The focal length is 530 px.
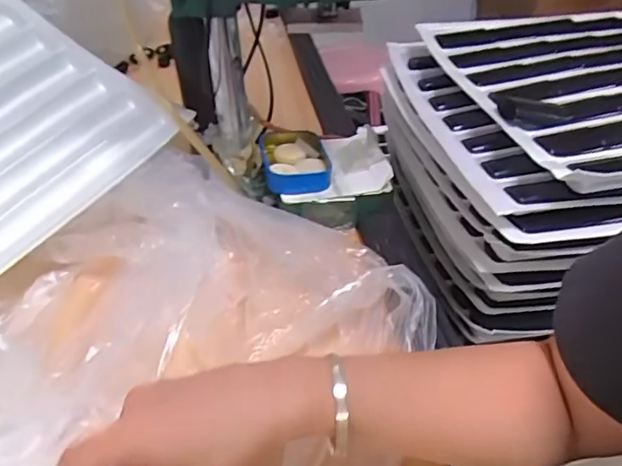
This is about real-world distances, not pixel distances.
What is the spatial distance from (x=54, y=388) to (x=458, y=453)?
11.59 inches

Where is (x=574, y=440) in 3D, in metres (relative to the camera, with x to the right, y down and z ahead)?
(0.165, 0.130, 0.334)

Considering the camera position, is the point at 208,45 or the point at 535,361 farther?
the point at 208,45

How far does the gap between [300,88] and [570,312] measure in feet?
2.624

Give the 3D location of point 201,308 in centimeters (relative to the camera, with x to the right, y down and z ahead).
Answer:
(-9.4, 6.5, 45.4)

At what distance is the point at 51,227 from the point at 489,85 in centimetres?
43.7

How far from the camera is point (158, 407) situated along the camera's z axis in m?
0.280

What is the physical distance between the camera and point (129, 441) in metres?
0.270

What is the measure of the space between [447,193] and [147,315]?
0.997ft

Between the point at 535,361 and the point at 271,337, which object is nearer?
the point at 535,361

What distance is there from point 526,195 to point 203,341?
287 mm

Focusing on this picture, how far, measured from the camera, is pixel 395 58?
628 mm

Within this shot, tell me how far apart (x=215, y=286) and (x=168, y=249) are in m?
0.055

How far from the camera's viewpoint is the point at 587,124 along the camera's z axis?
1.530ft

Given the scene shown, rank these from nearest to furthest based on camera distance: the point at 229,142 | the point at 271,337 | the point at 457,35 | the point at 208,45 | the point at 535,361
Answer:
the point at 535,361 → the point at 271,337 → the point at 208,45 → the point at 229,142 → the point at 457,35

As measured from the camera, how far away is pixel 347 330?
0.437 metres

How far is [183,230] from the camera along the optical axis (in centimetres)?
48.5

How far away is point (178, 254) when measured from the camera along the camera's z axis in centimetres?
47.6

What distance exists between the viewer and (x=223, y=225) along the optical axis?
0.524 m

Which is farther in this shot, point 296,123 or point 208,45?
point 296,123

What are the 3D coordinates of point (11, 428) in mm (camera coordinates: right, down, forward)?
(-210, 137, 371)

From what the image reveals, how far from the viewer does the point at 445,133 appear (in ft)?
1.696

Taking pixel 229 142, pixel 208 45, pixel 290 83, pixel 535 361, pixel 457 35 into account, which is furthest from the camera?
pixel 290 83
